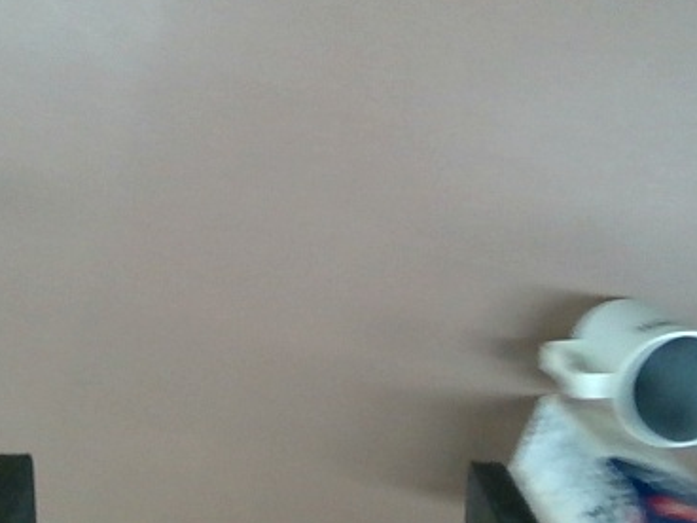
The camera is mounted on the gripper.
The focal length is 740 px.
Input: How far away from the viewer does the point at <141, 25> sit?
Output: 0.529 m
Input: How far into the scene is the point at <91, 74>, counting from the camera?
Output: 0.534 m
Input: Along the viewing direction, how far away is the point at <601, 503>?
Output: 0.498 m
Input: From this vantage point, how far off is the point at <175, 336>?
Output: 0.580 m
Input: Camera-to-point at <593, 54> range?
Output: 0.555 m
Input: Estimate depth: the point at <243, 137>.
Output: 0.551 m
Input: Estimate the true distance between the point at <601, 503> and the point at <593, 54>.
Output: 0.319 m
